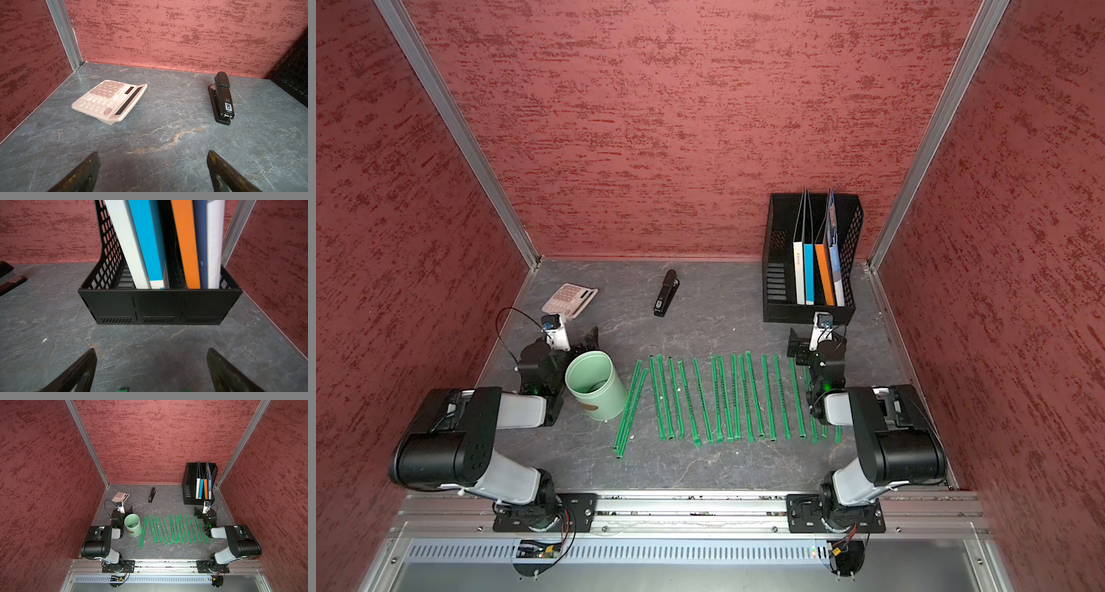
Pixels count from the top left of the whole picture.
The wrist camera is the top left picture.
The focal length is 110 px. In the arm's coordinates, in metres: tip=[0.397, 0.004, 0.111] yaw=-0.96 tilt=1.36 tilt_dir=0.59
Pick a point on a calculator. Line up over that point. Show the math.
Calculator: at (110, 99)
Spot straight below the gripper: (145, 189)
Offset right in the picture: about -0.091 m
Offset up in the picture: about 0.144 m
Picture right, in the arm's axes = (cos(yaw), sin(yaw)) = (cos(-0.96), sin(-0.96)) = (0.574, -0.819)
Picture up, in the arm's axes = (-sin(yaw), cos(yaw)) = (0.819, 0.574)
Move = offset right * picture right + offset up * picture up = -0.091 * (0.574, -0.819) + 0.144 * (0.819, 0.574) = (0.066, 0.157) m
New position = tip + move = (0.397, 0.004) + (0.066, 0.157) = (0.463, 0.161) m
Length of the move = sqrt(0.066^2 + 0.157^2) = 0.170 m
Lined up to begin with (within 0.02 m)? 0.170 >= 0.02, so no
